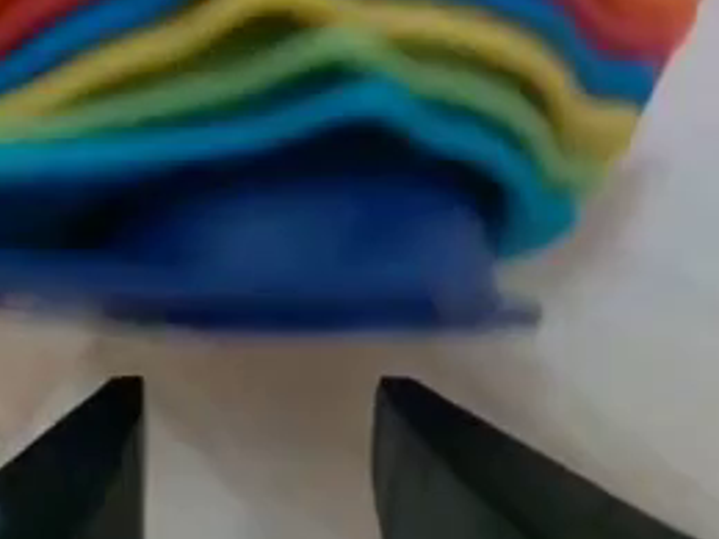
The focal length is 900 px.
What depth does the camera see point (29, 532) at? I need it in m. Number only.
0.064
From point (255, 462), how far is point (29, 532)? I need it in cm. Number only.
9.5
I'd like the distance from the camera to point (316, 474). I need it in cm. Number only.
15.5
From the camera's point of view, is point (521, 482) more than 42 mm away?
Yes
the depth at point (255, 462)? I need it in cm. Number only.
15.7
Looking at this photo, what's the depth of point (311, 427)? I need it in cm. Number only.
15.6
